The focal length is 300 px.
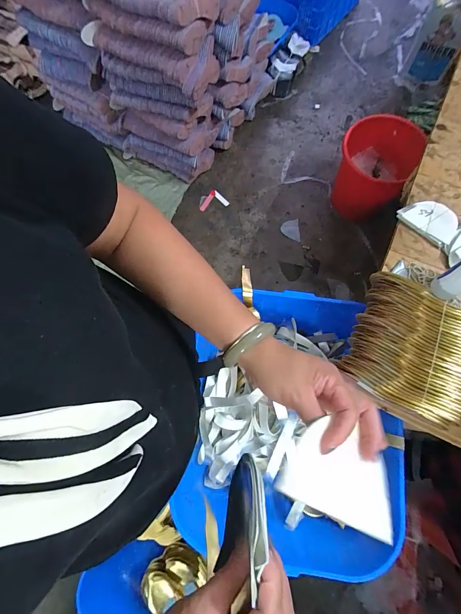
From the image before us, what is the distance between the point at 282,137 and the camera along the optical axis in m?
1.701

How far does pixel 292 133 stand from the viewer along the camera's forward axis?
1.700m

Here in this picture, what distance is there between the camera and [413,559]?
1.009 m

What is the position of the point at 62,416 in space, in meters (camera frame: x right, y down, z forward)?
(-0.086, 0.057, 0.156)

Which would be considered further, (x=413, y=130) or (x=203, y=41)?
(x=413, y=130)

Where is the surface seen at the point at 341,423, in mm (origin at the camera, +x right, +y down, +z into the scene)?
(97, 102, 266)

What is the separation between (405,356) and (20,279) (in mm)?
614

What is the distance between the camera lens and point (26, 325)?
14.4 centimetres

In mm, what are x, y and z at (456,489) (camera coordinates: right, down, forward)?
(669, 541, 896)

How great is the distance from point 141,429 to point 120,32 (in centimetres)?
138.6

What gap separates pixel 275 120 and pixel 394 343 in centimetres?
162.9

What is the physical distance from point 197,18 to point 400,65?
5.020 feet

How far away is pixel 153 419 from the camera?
0.796 feet

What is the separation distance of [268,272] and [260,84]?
1.073 m

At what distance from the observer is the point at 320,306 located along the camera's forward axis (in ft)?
2.629

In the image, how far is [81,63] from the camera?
1258 mm

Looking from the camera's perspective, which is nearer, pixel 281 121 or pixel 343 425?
pixel 343 425

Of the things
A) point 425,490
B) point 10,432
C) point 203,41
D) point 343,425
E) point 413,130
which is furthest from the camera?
point 413,130

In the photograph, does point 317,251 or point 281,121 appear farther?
point 281,121

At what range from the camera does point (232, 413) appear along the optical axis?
2.562 feet

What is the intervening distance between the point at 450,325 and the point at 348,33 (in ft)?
7.455

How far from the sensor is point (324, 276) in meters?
1.442

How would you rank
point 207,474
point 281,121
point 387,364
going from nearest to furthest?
point 387,364 → point 207,474 → point 281,121
